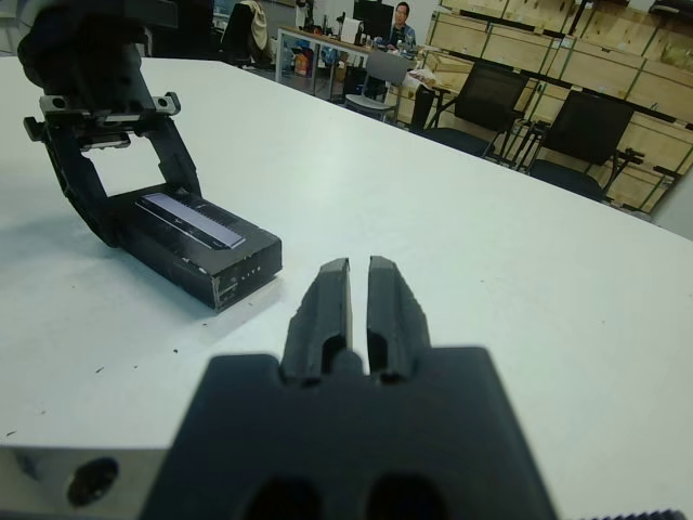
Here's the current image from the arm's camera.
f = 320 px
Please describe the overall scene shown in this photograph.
A dark gripper extends over a large white tabletop, while a second black gripper on the left is in contact with a black rectangular object bearing a pale strip. Beyond the table are dark chairs, stacked light-brown crates or panels with green straps, and a person near a desk with a monitor.

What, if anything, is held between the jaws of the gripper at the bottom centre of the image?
The gripper at the bottom centre is holding nothing.

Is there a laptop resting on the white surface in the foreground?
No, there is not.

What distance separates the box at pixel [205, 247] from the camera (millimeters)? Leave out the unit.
192

